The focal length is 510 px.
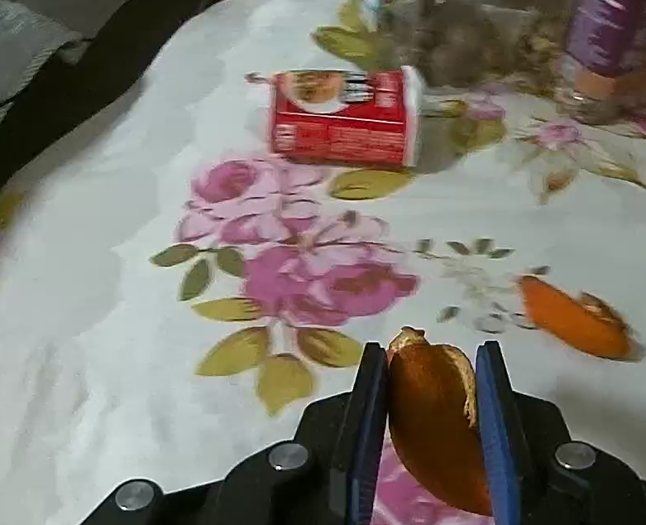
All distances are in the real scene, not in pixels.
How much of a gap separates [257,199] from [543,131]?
0.195 metres

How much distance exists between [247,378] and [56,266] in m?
0.152

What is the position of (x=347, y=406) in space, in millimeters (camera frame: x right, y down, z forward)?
(4, 27, 94)

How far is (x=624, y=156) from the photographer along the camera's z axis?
0.979 ft

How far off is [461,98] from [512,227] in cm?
11.1

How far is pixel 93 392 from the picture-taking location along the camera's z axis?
0.824 feet

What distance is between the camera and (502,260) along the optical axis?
27.0 cm

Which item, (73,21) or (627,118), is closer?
(627,118)

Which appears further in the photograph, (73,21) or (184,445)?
(73,21)

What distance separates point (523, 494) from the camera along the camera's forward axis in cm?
6.5

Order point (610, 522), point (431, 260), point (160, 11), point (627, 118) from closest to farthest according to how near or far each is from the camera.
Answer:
1. point (610, 522)
2. point (431, 260)
3. point (627, 118)
4. point (160, 11)

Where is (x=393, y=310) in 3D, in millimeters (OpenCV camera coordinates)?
(36, 25, 262)

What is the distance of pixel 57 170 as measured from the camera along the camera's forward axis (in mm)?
349

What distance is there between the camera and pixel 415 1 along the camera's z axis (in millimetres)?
294

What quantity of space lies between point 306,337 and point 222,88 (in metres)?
0.210

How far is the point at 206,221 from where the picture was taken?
0.991ft

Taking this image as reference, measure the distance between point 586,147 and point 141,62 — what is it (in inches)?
23.25

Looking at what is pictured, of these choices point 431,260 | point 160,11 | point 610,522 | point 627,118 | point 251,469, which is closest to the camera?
point 610,522

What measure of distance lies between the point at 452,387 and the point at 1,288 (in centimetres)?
30.8

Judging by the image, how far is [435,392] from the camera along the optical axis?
10.9 centimetres

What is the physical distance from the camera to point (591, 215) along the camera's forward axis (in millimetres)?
276

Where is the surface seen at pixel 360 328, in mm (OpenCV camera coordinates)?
(18, 33, 258)

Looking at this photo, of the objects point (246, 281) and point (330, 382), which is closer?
point (330, 382)
